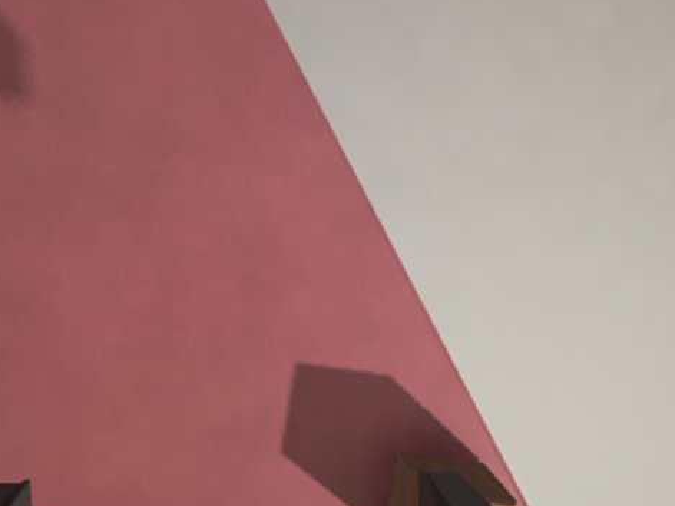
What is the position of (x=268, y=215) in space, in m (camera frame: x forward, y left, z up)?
(0.217, 0.023, 0.012)

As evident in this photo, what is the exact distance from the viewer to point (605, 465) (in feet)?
3.148

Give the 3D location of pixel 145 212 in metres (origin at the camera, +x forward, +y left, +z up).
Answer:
(0.211, 0.062, 0.013)

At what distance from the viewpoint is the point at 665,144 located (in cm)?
92.1

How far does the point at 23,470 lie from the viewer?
21.4cm

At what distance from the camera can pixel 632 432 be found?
0.960 m

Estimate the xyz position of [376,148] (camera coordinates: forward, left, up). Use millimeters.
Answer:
(864, -49, 135)

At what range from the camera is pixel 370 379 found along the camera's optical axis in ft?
0.749

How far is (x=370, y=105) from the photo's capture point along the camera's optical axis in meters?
0.857

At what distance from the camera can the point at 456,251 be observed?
0.895m

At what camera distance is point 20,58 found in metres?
0.200

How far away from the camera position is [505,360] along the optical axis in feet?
3.023
